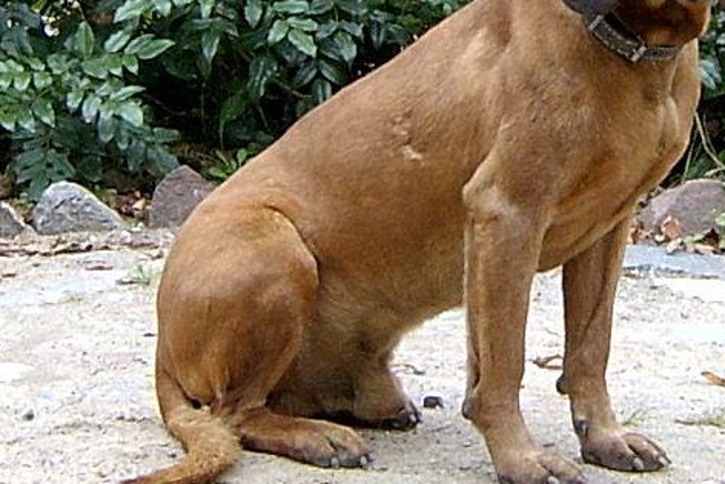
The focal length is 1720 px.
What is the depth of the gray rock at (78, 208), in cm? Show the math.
Edge pixels: (32, 223), (121, 217)
True size: about 37.2 cm
Size in pixels = sqrt((121 - 32)^2 + (223 - 217)^2) = 89 px
Distance from the camera = focal length * true size / size in pixels = 1720 * 37.2 / 89 = 718.9 cm
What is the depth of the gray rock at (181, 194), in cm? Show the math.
Edge pixels: (198, 172), (149, 227)
True size: about 31.1 cm
Size in pixels = sqrt((198 - 149)^2 + (227 - 172)^2) = 74 px
Distance from the camera = focal length * true size / size in pixels = 1720 * 31.1 / 74 = 722.9 cm
